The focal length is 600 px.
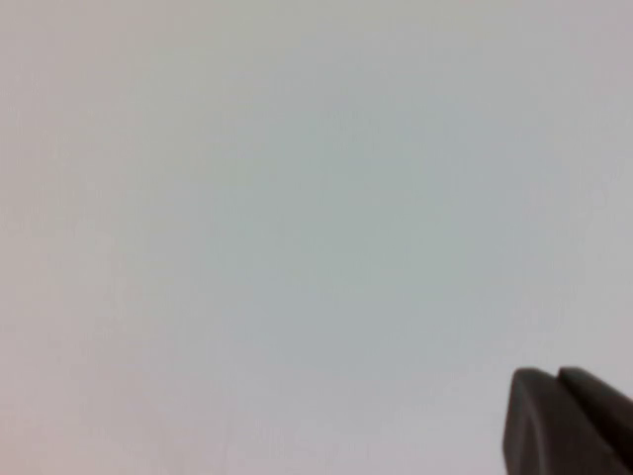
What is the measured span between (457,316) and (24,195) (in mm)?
359

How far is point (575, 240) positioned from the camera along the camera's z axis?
43.2 cm

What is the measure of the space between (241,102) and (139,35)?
0.302 feet

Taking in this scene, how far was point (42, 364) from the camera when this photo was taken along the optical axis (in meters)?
0.511

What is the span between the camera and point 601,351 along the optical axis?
43.7cm

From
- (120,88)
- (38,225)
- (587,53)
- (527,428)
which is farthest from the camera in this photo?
(38,225)

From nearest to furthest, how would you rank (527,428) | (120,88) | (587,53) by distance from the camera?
(527,428)
(587,53)
(120,88)

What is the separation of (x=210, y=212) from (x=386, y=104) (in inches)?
6.22

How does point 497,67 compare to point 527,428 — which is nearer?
point 527,428

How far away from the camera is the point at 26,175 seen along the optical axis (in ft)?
1.609

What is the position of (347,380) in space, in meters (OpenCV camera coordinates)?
(0.026, 0.102, 0.469)

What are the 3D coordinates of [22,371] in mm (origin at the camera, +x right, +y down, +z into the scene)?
(-248, 103, 514)

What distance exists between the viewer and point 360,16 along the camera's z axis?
0.434m

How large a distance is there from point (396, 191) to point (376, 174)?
0.064ft

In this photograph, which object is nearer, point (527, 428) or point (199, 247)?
point (527, 428)

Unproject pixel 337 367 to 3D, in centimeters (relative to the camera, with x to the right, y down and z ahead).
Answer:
(1.8, 9.2, 47.0)

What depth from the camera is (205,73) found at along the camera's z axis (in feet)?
1.488

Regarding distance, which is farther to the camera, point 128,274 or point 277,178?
point 128,274

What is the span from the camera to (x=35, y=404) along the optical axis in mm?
515

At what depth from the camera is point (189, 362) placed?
1.606ft

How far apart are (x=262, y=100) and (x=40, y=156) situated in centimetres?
18.8

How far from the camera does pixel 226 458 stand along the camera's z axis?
49.2 centimetres

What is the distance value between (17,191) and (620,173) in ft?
1.514
